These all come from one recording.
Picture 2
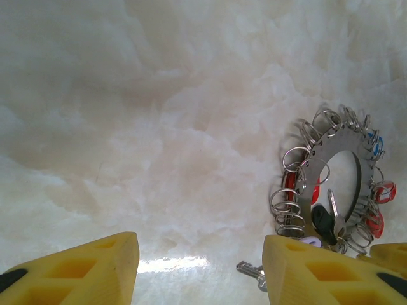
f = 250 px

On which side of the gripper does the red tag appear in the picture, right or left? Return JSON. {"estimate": "right"}
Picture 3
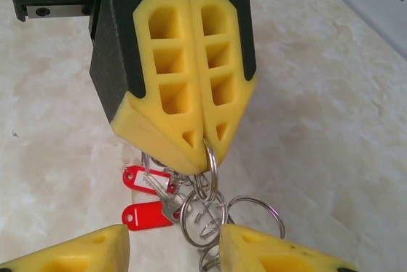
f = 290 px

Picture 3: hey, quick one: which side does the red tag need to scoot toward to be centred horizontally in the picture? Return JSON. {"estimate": "right"}
